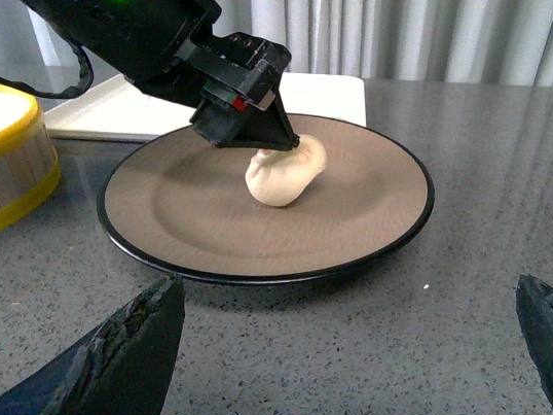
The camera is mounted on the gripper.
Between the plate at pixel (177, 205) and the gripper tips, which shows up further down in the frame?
the gripper tips
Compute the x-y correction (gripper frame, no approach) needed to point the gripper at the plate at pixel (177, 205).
left: 10.1 centimetres, down: 8.0 centimetres
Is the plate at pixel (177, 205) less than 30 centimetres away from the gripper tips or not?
yes
